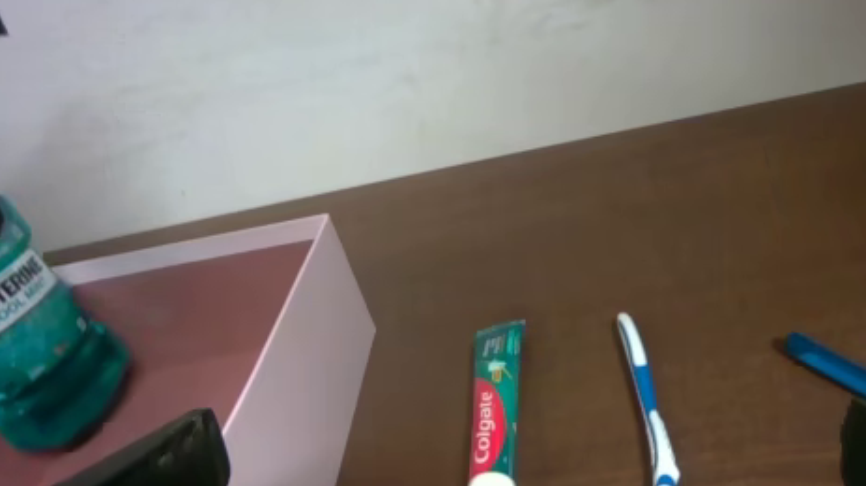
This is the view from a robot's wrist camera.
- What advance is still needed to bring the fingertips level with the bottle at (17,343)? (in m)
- Around 0.185 m.
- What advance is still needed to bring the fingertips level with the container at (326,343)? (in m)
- Around 0.194 m.
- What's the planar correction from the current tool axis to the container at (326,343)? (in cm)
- Left: 10.3 cm, down: 12.3 cm.
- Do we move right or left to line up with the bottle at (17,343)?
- Left.
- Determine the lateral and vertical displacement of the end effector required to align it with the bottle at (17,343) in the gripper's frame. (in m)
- Left: 0.263 m, down: 0.119 m.
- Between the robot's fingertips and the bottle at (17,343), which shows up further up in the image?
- The bottle at (17,343).
